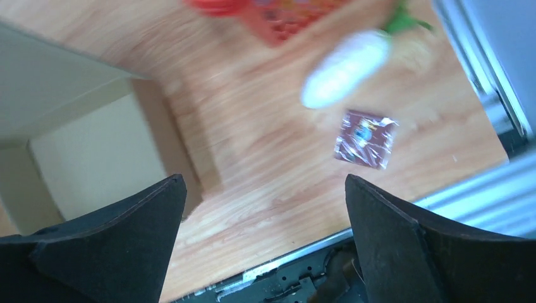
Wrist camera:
- If you convert top-origin pixel y to y-up coordinates using y' = height - y, which has the larger y', the small dark red packet at [363, 145] or the white toy radish?
Options: the white toy radish | the small dark red packet
- the white toy radish
- Is more or less of the paper box at [91, 146] found on the photo's right half than on its left half?
Options: less | more
- less
